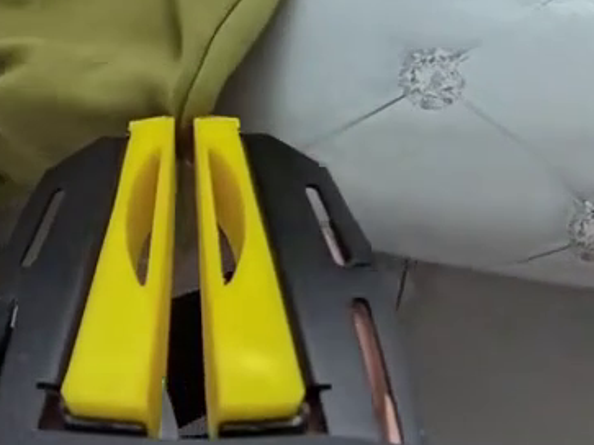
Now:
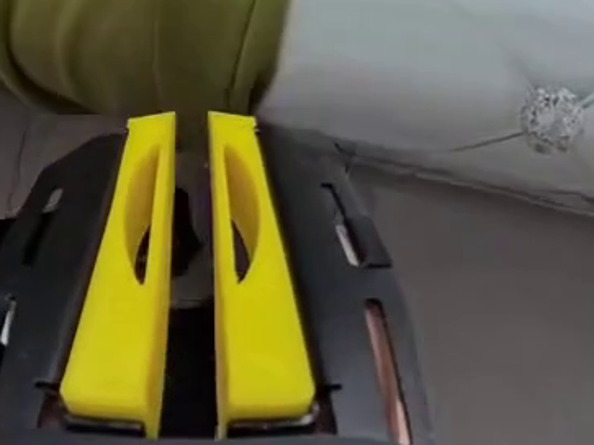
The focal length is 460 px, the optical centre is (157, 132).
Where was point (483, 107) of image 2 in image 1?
[531, 225]
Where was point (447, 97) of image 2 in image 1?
[496, 218]
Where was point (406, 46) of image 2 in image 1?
[455, 172]
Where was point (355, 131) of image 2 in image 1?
[409, 251]
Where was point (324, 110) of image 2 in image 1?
[378, 233]
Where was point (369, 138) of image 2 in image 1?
[422, 256]
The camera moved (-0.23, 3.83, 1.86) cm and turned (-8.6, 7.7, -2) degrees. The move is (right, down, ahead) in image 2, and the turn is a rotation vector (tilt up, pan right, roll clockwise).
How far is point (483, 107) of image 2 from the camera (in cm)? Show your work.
Match in image 1: (531, 225)
Lens distortion: too large to triangulate
Depth ≈ 21.2 cm
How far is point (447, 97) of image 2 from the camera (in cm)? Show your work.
Match in image 1: (496, 218)
Lens distortion: too large to triangulate
Depth ≈ 22.0 cm
